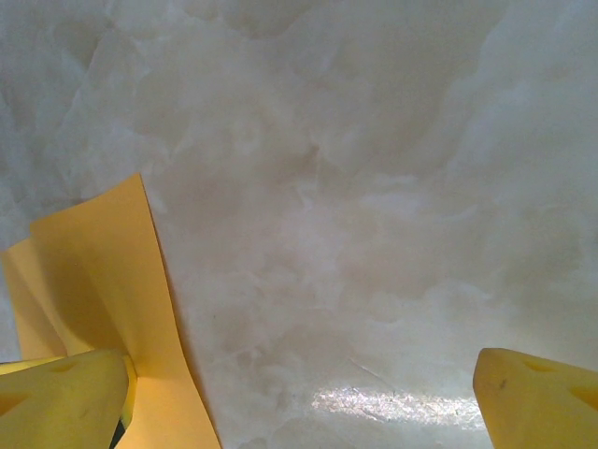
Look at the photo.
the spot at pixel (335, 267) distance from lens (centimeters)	13.3
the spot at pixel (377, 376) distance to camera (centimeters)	13.0
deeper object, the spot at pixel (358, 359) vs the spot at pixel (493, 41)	spot at pixel (358, 359)
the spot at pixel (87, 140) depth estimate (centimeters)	20.1
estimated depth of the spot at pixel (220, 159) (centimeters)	15.4
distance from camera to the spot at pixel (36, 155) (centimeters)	23.1
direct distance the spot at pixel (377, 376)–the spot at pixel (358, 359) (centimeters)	0.9
